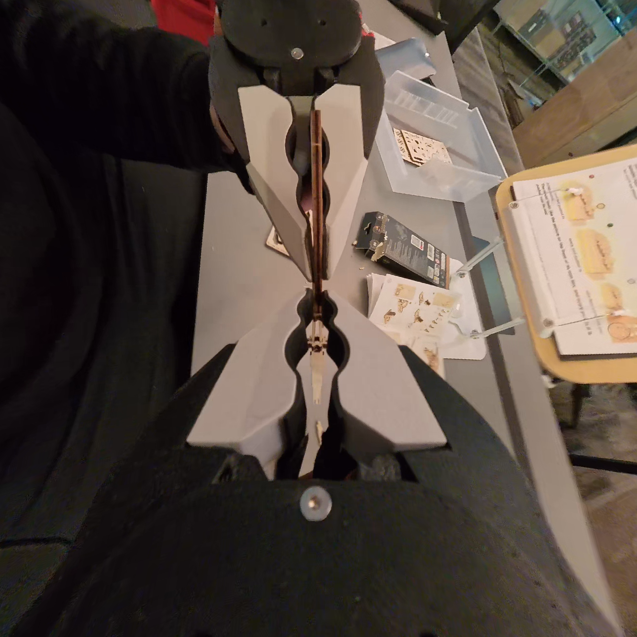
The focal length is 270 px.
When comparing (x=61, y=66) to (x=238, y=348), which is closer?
(x=238, y=348)

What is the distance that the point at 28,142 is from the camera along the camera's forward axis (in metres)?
0.212

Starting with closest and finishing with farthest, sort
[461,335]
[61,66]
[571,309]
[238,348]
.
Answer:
[238,348]
[61,66]
[571,309]
[461,335]

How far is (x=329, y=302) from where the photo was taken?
12.1 cm

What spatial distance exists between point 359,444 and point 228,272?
336 mm

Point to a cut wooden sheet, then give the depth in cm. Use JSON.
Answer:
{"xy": [420, 148], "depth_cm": 66.7}

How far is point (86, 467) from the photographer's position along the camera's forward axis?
10.03 inches

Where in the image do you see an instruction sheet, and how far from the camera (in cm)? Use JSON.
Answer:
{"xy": [410, 310], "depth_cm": 45.7}

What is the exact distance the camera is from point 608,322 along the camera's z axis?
1.133ft

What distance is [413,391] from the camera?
0.252ft

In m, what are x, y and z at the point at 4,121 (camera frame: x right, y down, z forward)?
(-0.220, -0.138, 0.187)

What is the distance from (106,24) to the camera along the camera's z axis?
206mm

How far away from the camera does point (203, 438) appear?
0.064 m

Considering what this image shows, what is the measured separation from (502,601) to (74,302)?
0.343 meters

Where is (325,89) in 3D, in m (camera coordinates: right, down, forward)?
(0.004, -0.124, 0.145)

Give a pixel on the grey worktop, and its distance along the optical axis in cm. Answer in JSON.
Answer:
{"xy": [234, 275], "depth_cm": 36.6}

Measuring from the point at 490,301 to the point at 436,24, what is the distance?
0.978 meters

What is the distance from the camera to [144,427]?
28.4cm

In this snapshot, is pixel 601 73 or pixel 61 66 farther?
pixel 601 73

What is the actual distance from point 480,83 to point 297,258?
4.174 m
